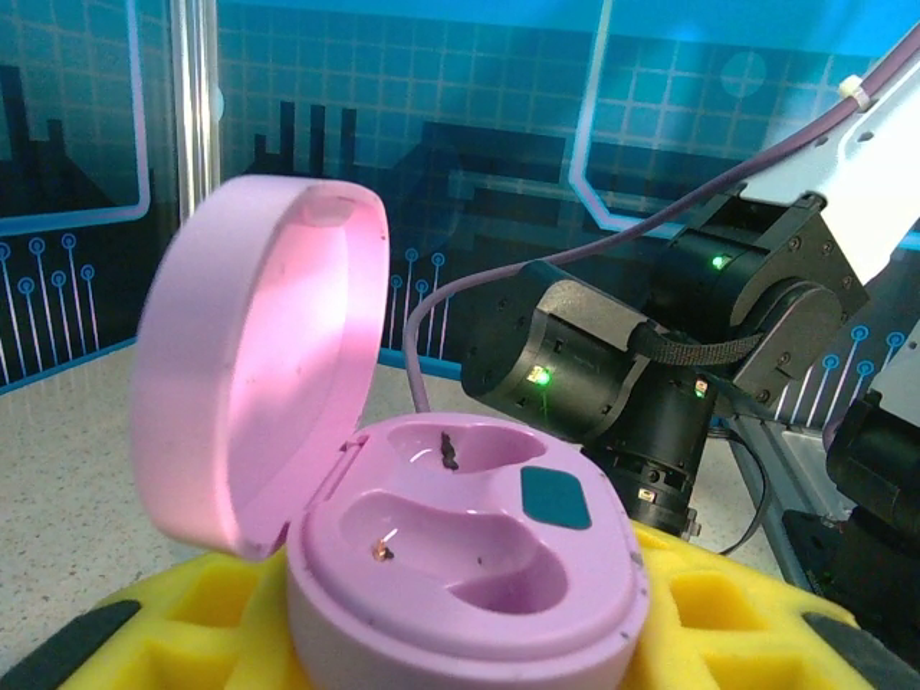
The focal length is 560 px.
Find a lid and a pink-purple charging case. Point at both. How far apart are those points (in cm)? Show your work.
Lid: at (260, 334), depth: about 6.4 cm
Pink-purple charging case: at (490, 571), depth: about 5.7 cm
Gap across the image: about 3.6 cm
Depth gap = 6.4 - 5.7 = 0.7 cm
Straight-line distance = sqrt(gap across the image^2 + depth gap^2) = sqrt(3.6^2 + 0.7^2) = 3.7 cm
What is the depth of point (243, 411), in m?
0.062
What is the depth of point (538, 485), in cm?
7.1
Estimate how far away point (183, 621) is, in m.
0.062
